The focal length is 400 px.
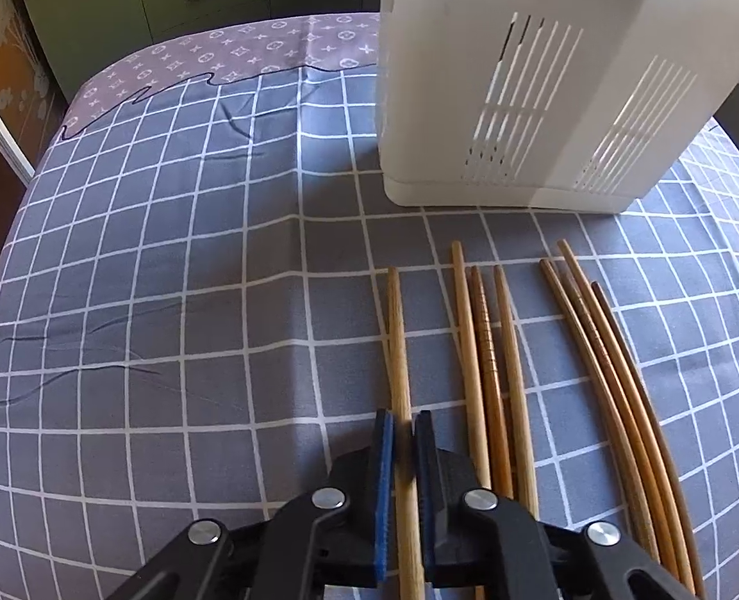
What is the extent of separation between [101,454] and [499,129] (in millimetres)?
191

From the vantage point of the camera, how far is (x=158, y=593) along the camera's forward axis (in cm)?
4.8

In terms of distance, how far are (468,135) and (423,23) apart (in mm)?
49

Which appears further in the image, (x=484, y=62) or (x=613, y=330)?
(x=613, y=330)

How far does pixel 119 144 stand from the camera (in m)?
0.19

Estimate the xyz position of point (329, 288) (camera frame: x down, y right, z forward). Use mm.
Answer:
(-4, -15, 150)

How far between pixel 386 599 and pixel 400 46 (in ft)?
0.56

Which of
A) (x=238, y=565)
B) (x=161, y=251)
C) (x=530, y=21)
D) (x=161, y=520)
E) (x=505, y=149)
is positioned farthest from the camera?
(x=161, y=251)

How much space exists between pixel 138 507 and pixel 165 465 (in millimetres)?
21

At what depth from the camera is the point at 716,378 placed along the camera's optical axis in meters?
0.14

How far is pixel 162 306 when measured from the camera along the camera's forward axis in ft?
0.48

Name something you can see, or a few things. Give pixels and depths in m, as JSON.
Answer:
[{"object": "white utensil holder", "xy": [539, 55], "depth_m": 0.095}, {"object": "single wooden chopstick", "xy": [398, 349], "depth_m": 0.136}]

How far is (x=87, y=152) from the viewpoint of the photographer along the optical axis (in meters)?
0.19

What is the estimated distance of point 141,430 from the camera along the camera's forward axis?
0.404 ft

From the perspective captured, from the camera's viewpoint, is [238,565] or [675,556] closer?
[238,565]

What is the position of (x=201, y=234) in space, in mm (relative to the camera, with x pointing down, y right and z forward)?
(-30, -74, 162)

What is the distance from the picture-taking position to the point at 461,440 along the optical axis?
0.13m

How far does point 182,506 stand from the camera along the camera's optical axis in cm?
11.2
